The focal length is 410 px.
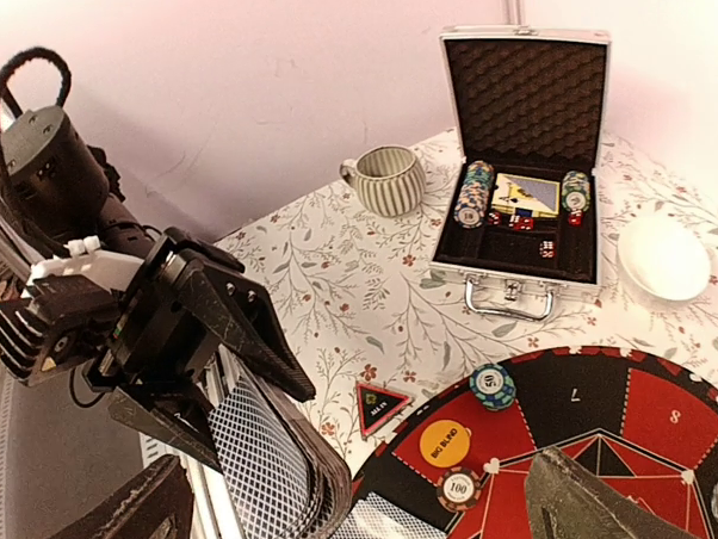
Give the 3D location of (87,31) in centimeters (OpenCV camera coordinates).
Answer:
(-38.4, -34.0, 42.0)

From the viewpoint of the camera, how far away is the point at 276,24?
53.2cm

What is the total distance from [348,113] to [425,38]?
19.7 cm

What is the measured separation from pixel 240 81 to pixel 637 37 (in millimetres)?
620

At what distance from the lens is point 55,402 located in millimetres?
516

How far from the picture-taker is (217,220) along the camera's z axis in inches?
27.87

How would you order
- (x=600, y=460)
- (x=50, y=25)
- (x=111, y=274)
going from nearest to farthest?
1. (x=111, y=274)
2. (x=600, y=460)
3. (x=50, y=25)

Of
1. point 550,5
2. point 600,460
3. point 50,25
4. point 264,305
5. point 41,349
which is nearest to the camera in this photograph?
point 41,349

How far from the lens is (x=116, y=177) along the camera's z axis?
261mm

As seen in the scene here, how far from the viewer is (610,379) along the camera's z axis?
0.354m

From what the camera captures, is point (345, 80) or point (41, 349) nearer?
point (41, 349)

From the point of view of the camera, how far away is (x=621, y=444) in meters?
0.309

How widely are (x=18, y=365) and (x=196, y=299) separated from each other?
84 millimetres

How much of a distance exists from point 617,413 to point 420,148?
20.50 inches

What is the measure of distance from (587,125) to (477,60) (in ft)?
0.552

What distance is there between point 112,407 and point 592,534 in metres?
0.202

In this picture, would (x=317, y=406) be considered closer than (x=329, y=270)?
Yes

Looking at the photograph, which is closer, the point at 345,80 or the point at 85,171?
the point at 85,171

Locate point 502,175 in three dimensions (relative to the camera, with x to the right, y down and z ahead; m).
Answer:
(0.204, -0.133, 0.543)

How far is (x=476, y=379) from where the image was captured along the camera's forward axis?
1.253 feet

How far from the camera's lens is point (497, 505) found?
1.023ft

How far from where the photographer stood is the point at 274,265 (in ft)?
1.917

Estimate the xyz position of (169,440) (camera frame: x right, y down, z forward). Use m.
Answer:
(-0.091, 0.082, 0.170)
